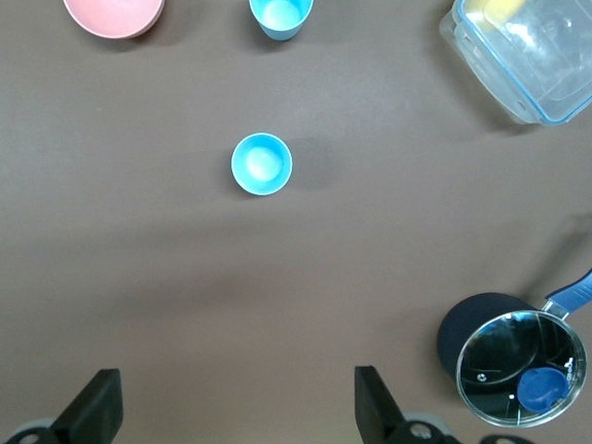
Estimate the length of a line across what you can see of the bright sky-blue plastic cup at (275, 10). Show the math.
True span ≈ 7.4 cm
Opposite edges: (252, 10), (309, 10)
Apparent span = 309 - 252 = 57 px
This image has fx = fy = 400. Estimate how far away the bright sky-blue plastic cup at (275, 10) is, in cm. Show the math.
Distance = focal length * true span / apparent span = 400 * 7.4 / 57 = 51.9 cm
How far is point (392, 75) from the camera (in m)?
0.547
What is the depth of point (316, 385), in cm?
63.8
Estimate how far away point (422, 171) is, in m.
0.569
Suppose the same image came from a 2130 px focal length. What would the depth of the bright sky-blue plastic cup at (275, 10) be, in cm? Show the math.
Distance = focal length * true span / apparent span = 2130 * 7.4 / 57 = 276.5 cm
